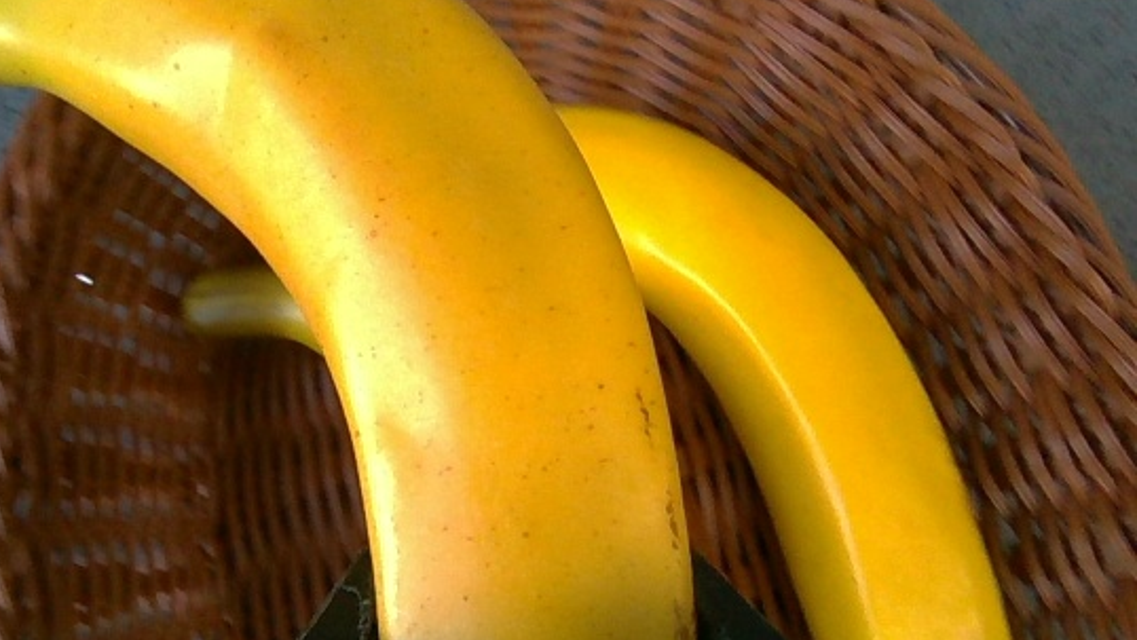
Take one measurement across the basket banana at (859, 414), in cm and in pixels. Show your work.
True span ≈ 3.8 cm
Edges: (753, 467), (920, 385)
Span in the image = √((920 - 753)² + (467 - 385)²) = 186 px
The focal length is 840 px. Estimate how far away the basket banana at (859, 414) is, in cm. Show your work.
Distance = focal length · true span / span in the image = 840 · 3.8 / 186 = 17.2 cm
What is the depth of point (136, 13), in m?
0.09
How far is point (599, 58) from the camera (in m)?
0.22
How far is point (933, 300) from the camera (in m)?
0.20
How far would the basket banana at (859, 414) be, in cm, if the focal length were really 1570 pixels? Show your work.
Distance = focal length · true span / span in the image = 1570 · 3.8 / 186 = 32.1 cm
